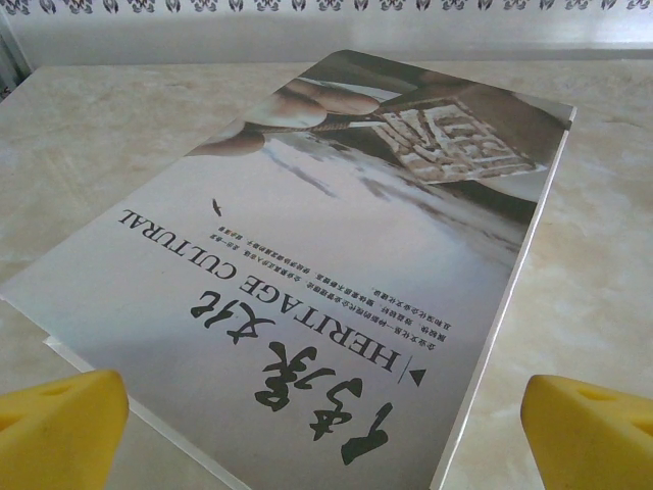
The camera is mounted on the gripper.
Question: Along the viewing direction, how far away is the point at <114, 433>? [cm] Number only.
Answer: 9.0

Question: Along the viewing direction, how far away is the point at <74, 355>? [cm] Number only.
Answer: 13.6

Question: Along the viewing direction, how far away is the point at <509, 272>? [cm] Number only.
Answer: 16.0

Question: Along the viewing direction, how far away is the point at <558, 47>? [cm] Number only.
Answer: 40.8

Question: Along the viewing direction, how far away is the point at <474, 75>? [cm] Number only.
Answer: 36.8

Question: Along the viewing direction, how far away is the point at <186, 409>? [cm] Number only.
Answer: 12.3

